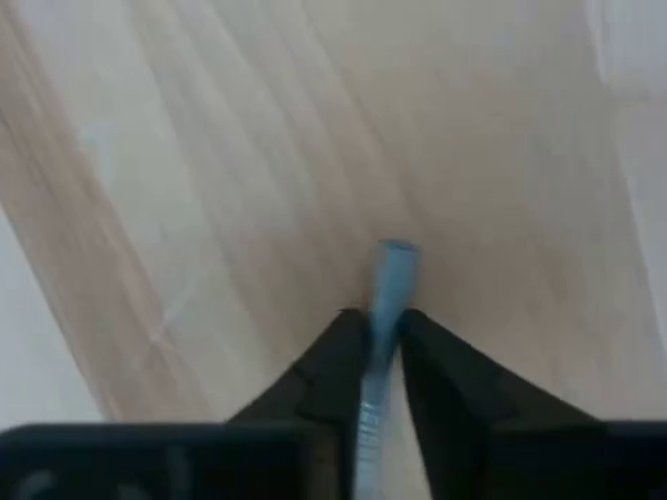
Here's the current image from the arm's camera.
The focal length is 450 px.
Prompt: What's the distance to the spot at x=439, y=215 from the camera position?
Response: roughly 92 mm

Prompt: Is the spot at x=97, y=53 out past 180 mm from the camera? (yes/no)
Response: no

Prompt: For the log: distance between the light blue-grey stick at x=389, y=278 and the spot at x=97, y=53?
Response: roughly 74 mm

